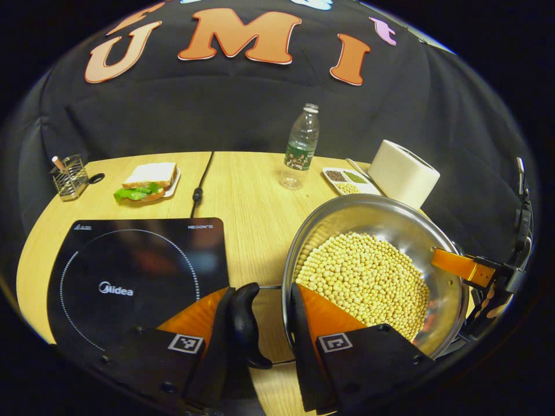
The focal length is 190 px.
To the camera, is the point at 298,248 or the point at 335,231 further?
the point at 335,231

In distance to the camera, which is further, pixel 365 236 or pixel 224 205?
pixel 224 205

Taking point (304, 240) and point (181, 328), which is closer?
point (181, 328)

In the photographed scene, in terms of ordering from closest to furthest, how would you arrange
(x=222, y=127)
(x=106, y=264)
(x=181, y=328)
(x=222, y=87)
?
(x=181, y=328)
(x=106, y=264)
(x=222, y=87)
(x=222, y=127)

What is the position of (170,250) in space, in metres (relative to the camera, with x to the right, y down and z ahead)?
(-0.121, 0.055, 0.181)

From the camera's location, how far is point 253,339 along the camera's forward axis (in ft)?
0.269

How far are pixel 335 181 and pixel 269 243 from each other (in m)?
0.297

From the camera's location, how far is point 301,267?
7.02 inches

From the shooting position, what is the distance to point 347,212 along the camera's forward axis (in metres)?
0.210

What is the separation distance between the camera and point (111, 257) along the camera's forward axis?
142 mm

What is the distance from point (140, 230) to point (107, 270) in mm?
78

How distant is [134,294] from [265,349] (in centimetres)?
15.8

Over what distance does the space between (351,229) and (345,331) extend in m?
0.178

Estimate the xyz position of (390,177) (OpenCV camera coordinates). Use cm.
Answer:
(35.1, -10.6, 48.9)

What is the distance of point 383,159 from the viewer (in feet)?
1.721

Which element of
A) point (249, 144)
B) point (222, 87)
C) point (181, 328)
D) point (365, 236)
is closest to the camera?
point (181, 328)

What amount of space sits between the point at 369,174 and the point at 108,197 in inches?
30.57

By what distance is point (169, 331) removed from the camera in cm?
5.7

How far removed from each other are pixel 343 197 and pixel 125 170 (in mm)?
544

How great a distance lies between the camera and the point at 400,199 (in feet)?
1.475

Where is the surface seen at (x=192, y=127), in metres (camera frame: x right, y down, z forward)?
(-0.272, -0.302, 0.507)

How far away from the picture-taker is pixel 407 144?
0.782 meters

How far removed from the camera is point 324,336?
0.064 metres
